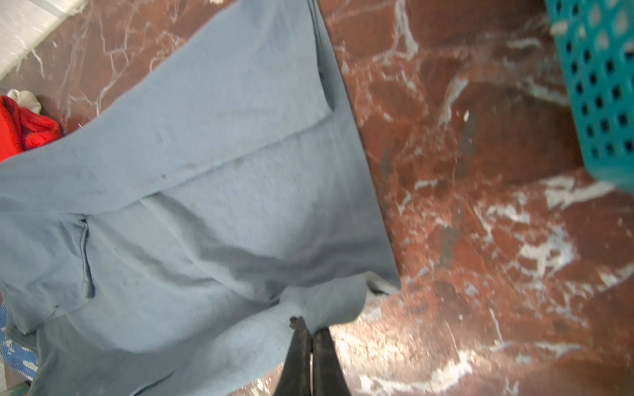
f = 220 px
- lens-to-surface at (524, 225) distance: 142 mm.
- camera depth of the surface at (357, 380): 185 mm.
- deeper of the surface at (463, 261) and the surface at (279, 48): The surface at (279, 48).
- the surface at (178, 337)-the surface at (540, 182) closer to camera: The surface at (540, 182).
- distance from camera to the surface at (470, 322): 154 mm.
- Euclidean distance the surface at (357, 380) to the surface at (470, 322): 99 mm.
